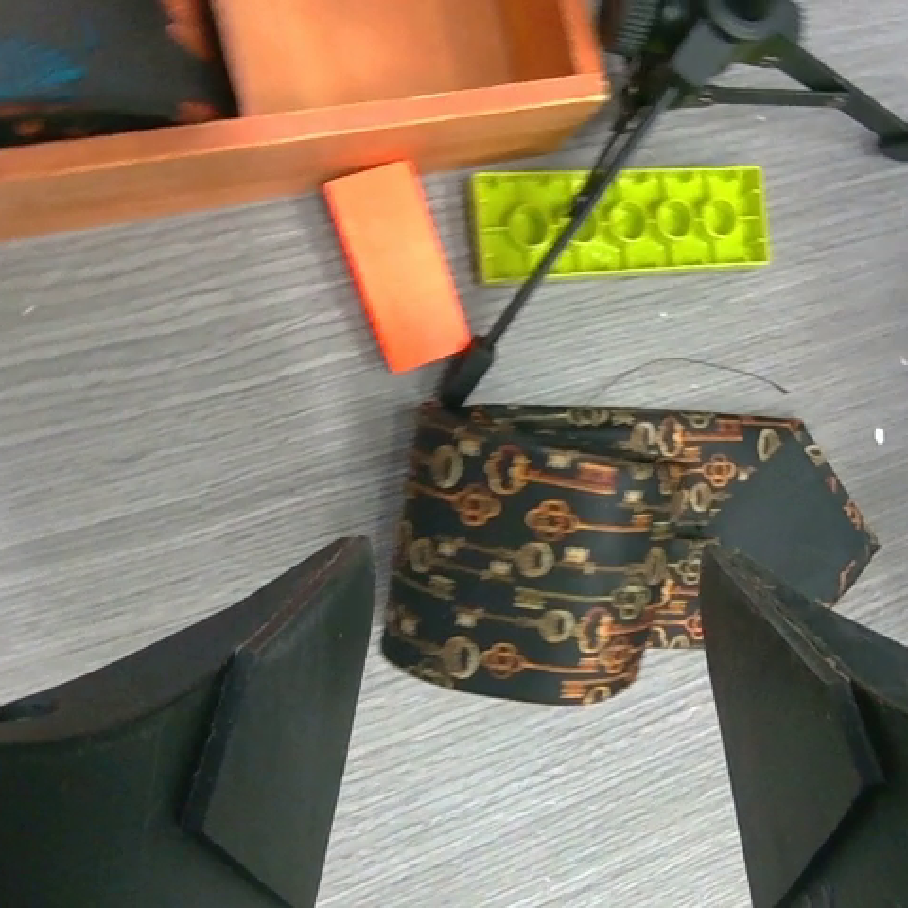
### In a horizontally flipped copy of this photo, is the orange block at pixel (x=396, y=267) to the right or left of the roll?
right

### In image terms, which way, left or right, should the gripper shift to go from the roll over to the orange block at pixel (x=396, y=267)?
left

### Would the green plate at pixel (x=627, y=224) get closer to the centre if the camera's view shifted right?
yes

